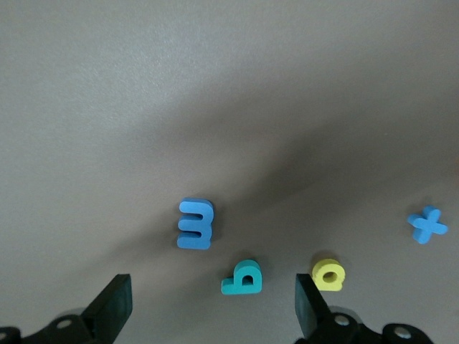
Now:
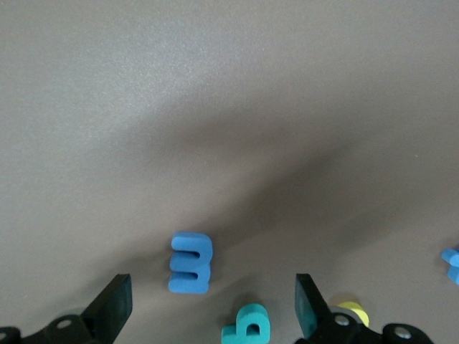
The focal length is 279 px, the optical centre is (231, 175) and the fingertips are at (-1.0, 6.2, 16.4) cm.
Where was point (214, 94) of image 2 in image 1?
[214, 81]
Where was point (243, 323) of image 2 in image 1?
[239, 275]
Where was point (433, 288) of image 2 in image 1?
[400, 247]
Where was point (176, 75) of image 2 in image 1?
[182, 66]
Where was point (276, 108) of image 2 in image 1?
[266, 93]
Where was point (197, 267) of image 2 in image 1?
[201, 227]
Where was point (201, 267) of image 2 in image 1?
[204, 227]
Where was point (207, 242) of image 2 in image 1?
[209, 207]
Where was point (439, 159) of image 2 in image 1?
[405, 136]
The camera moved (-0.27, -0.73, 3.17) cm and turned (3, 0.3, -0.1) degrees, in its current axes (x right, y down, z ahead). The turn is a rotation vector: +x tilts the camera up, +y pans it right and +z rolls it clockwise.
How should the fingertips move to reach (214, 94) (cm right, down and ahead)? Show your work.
Same point in image 1: (214, 81)
Lens distortion: small
Without the rotation = (214, 81) rotated by (-3, -0.3, 0.1) degrees = (213, 97)
Parallax in y = 97 - 94 = 3 px, too small to triangulate
Estimated depth ≈ 14.8 cm
Right of the camera = (x - centre x) × depth / focal length = (214 - 231) × 14.8 / 279 = -0.9 cm
Down from the camera = (y - centre y) × depth / focal length = (94 - 175) × 14.8 / 279 = -4.3 cm
From the fingertips = (right, down, depth) - fingertips = (-0.9, -4.3, 14.8) - (-1.0, 6.2, 16.4) = (0.1, -10.5, -1.6) cm
Between the fingers? no
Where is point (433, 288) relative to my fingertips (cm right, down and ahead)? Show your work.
Same point in image 1: (400, 247)
Lens distortion: small
Without the rotation = (400, 247) rotated by (-3, -0.3, 0.1) degrees = (400, 263)
Parallax in x = 400 - 433 = -33 px
Pixels from centre = 400 - 231 = 169 px
Depth = (focal length × move right - pixels from centre × move ahead) / parallax = (279 × (-0.27) - 169 × 3.17) / (-33) = (-75.33 - 535.73) / (-33) = -611.06 / (-33) = 18.5 cm
Right of the camera ≈ 13.6 cm
Down from the camera ≈ 7.6 cm
From the fingertips = (right, down, depth) - fingertips = (13.6, 7.6, 18.5) - (-1.0, 6.2, 16.4) = (14.6, 1.4, 2.1) cm
Between the fingers? no
